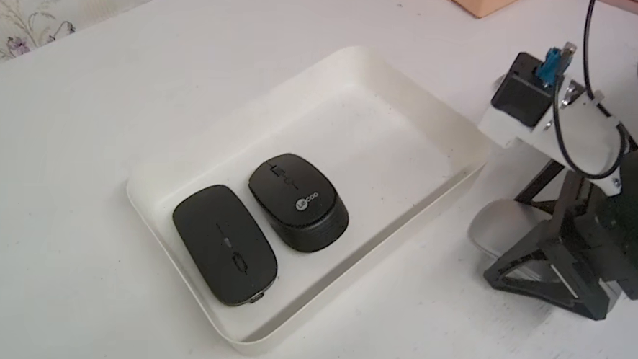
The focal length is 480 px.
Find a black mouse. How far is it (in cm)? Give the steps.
Pixel: (225, 241)
Edges: (195, 264), (258, 227)
Span in the image = sqrt((258 - 195)^2 + (264 - 227)^2) = 73 px
Actual span ≈ 5.6 cm
Depth = focal length * actual span / span in the image = 480 * 5.6 / 73 = 36.8 cm
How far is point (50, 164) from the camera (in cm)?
47.3
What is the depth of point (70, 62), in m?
0.564
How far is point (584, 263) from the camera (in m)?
0.323
